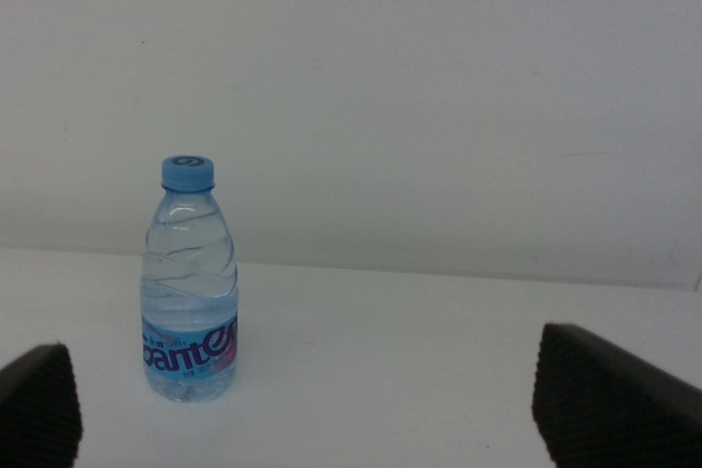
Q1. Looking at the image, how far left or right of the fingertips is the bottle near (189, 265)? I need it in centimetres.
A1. left: 6.7

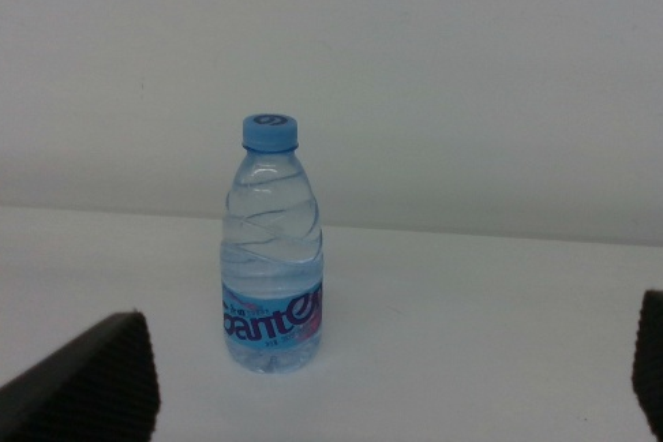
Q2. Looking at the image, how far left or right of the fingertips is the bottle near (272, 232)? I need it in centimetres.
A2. left: 6.7

